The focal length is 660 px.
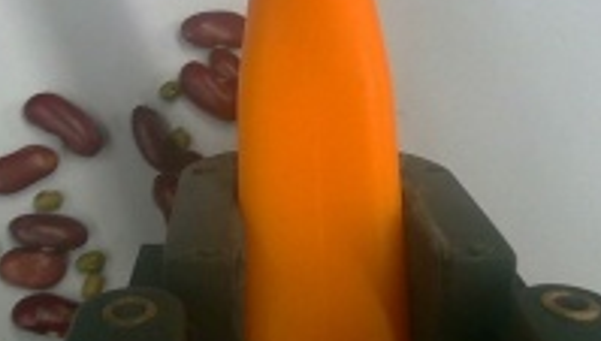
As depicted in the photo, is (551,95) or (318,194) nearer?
(318,194)

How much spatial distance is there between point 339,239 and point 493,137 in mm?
117

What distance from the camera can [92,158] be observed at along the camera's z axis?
0.14 meters

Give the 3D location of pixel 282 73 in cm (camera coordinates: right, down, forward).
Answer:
(-0.2, -1.1, 7.4)

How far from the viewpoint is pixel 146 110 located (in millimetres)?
144

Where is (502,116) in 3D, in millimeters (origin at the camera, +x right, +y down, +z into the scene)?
(54, -14, 180)

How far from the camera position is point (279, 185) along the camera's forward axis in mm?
72

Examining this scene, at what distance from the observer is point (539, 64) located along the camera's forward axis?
18.8cm

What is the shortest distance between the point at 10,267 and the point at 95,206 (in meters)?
0.02

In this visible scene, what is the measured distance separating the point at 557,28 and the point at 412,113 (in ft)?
0.18

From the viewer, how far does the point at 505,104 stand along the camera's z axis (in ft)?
0.59

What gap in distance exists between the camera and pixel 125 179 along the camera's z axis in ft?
0.46

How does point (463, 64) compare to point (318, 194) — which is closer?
point (318, 194)

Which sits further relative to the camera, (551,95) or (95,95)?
(551,95)

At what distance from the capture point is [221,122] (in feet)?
0.50

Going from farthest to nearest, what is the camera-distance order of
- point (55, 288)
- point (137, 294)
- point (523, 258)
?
point (523, 258)
point (55, 288)
point (137, 294)

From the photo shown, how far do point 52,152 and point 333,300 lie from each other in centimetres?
8.6

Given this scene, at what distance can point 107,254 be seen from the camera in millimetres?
135

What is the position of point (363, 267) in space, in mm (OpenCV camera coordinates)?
(7, 11, 73)

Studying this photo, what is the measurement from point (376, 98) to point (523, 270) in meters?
0.11

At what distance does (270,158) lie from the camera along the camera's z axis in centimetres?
7.3

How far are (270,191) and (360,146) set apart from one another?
0.01 m

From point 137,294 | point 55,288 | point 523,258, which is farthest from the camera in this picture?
point 523,258
